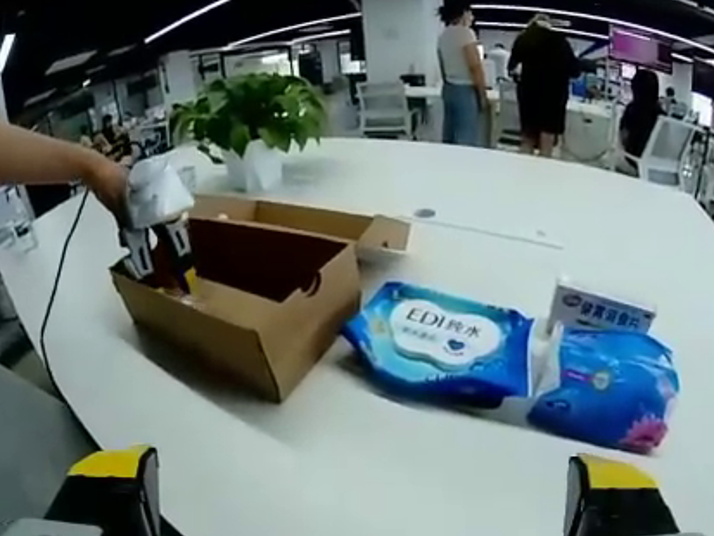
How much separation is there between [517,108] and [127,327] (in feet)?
9.893

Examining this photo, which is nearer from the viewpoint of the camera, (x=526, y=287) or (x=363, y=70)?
(x=526, y=287)

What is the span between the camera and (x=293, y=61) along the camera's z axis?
547.7 cm

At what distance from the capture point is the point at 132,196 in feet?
1.084

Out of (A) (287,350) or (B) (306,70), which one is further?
(B) (306,70)

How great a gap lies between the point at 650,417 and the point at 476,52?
2.689 m

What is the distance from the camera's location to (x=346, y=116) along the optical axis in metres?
4.880

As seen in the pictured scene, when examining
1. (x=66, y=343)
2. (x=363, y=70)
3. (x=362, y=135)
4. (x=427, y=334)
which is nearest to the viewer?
(x=427, y=334)

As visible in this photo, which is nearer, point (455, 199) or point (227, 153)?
point (455, 199)

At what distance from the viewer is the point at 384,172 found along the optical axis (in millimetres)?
911

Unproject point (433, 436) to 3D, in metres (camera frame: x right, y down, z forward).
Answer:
(0.063, 0.140, 0.276)

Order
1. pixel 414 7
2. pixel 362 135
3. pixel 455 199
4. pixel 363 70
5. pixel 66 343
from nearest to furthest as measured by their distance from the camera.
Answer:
1. pixel 66 343
2. pixel 455 199
3. pixel 362 135
4. pixel 414 7
5. pixel 363 70

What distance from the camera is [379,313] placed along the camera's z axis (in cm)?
37.0

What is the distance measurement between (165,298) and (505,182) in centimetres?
75.5

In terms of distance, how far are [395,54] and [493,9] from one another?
214.7cm

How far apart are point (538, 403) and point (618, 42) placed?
3.408 metres

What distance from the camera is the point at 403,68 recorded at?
5.021 m

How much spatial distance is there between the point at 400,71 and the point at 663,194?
5.185m

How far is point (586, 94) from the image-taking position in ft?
12.855

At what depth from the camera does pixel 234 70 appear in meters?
5.435

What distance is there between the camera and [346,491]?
9.43 inches

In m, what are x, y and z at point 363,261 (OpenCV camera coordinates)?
(0.010, -0.009, 0.527)

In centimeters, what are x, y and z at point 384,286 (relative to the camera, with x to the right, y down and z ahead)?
(3.1, 2.0, 40.4)
